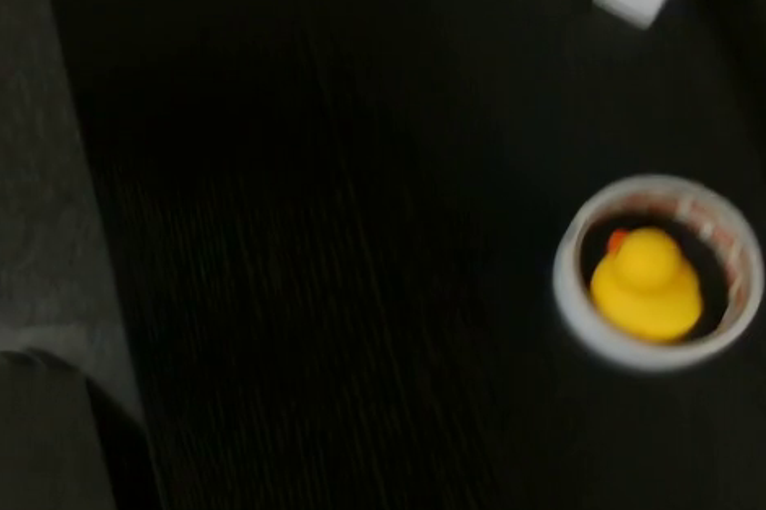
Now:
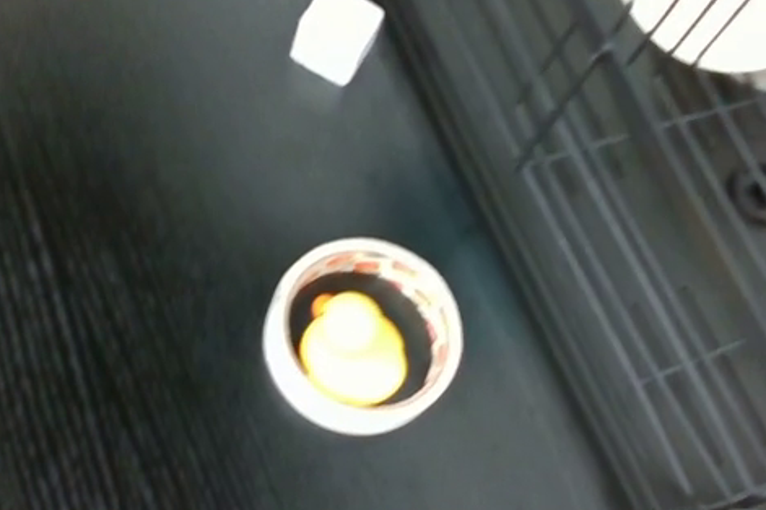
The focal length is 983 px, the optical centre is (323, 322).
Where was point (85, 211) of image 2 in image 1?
[388, 145]
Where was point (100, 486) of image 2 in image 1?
[395, 397]
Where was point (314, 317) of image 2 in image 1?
[609, 252]
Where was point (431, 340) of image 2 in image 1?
[730, 281]
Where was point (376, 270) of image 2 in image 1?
[675, 209]
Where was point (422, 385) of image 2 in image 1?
[716, 326]
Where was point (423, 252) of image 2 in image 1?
[725, 193]
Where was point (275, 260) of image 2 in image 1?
[567, 199]
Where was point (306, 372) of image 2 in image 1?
[596, 307]
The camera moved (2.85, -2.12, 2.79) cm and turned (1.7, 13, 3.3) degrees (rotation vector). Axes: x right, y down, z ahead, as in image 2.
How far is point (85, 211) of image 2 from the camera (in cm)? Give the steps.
Same point in image 1: (388, 145)
Lens distortion: small
With the camera's turn undone = (388, 145) rotated by (-1.7, -13, -3.3) degrees = (154, 176)
Parallax in x = 154 − 85 = 69 px
Pixels from centre = 154 − 323 = -169 px
Depth = (focal length × move right − pixels from centre × move ahead) / parallax = (983 × 2.85 − (-169) × 2.79) / 69 = (2801.55 − (-471.51)) / 69 = 3273.06 / 69 = 47.4 cm
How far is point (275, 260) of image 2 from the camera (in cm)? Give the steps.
Same point in image 1: (567, 199)
Lens distortion: small
With the camera's turn undone = (567, 199) rotated by (-1.7, -13, -3.3) degrees = (332, 225)
Parallax in x = 332 − 275 = 57 px
Pixels from centre = 332 − 323 = 9 px
Depth = (focal length × move right − pixels from centre × move ahead) / parallax = (983 × 2.85 − 9 × 2.79) / 57 = (2801.55 − 25.11) / 57 = 2776.44 / 57 = 48.7 cm
